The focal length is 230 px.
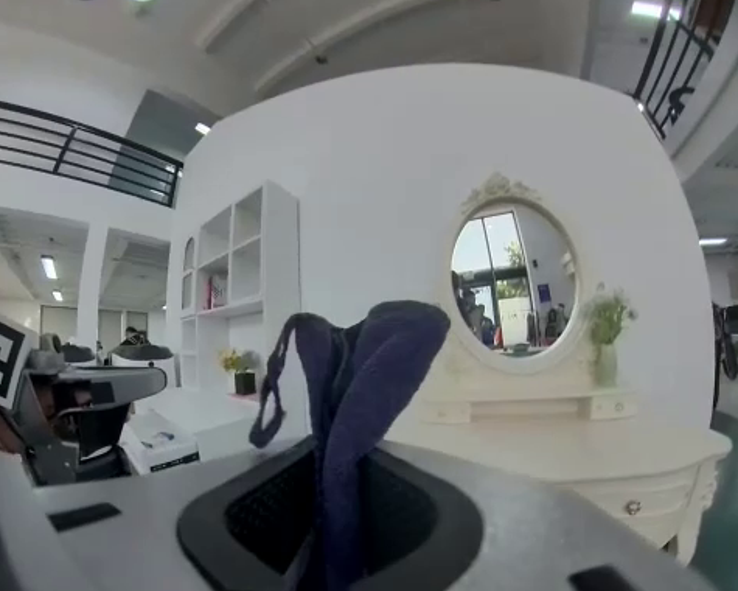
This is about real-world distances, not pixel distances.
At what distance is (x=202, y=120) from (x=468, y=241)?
15.997 ft

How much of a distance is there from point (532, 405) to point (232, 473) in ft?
2.838

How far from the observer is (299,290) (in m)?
1.235

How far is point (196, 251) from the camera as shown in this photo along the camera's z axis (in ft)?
4.422

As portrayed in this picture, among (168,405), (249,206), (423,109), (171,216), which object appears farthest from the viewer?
(171,216)

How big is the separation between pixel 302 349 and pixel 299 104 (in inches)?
82.97

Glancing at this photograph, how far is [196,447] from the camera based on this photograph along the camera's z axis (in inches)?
23.00

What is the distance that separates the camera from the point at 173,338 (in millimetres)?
1801

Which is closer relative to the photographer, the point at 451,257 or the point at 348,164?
the point at 451,257

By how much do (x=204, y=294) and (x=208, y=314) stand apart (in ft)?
0.562

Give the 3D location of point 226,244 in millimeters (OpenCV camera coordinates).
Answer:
(-1045, -398, 1530)

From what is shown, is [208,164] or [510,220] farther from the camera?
[208,164]

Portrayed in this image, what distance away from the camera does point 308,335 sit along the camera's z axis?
0.100m

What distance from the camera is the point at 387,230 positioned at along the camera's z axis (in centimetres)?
105.2

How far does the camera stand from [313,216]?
1.264 m

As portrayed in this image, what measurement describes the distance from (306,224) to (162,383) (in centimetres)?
122.3

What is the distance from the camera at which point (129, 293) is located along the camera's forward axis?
3.671 metres

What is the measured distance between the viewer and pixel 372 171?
112.8cm

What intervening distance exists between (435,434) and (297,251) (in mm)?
1112

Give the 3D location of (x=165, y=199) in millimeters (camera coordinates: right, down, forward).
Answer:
(-2647, -1368, 2343)

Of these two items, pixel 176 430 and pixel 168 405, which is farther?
pixel 168 405

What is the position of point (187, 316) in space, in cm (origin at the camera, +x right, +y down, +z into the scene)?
(-125.2, 12.3, 132.2)

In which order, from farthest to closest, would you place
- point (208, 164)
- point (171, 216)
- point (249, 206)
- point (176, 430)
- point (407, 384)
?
point (171, 216) → point (208, 164) → point (249, 206) → point (176, 430) → point (407, 384)
